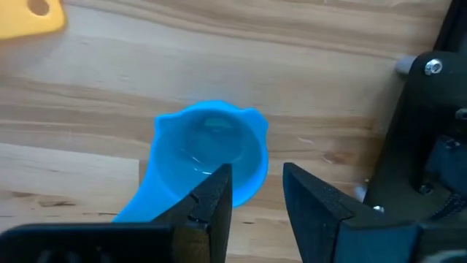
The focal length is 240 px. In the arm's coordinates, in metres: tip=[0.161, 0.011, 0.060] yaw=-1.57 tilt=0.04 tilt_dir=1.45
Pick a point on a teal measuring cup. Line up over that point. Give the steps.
Teal measuring cup: at (211, 149)
Where the gripper would land: (258, 142)
Offset right in the image ≈ -0.034 m
Offset up in the image ≈ -0.022 m
Image right, in the arm's axes = (cos(yaw), sin(yaw)) = (cos(-1.57), sin(-1.57)) = (0.001, -1.000)
Image up, in the arm's axes = (-sin(yaw), cos(yaw)) = (1.000, 0.001)
Move = offset right × image right + offset up × image up = -0.034 × (0.001, -1.000) + (-0.022) × (1.000, 0.001) = (-0.022, 0.034) m
Goal = tip + move = (0.161, 0.011) + (-0.022, 0.034) = (0.139, 0.045) m
Distance to move = √((-0.022)² + 0.034²) = 0.040 m
Already lined up (within 0.02 m)? 0.040 ≥ 0.02, so no
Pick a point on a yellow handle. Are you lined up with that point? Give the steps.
Yellow handle: at (29, 17)
Where the gripper would land: (258, 142)
Offset right in the image ≈ -0.143 m
Offset up in the image ≈ 0.071 m
Image right, in the arm's axes = (cos(yaw), sin(yaw)) = (cos(-1.57), sin(-1.57)) = (0.001, -1.000)
Image up, in the arm's axes = (-sin(yaw), cos(yaw)) = (1.000, 0.001)
Move = offset right × image right + offset up × image up = -0.143 × (0.001, -1.000) + 0.071 × (1.000, 0.001) = (0.071, 0.143) m
Goal = tip + move = (0.161, 0.011) + (0.071, 0.143) = (0.232, 0.154) m
Distance to move = √(0.071² + 0.143²) = 0.160 m
Lined up (within 0.02 m)? 0.160 ≥ 0.02, so no
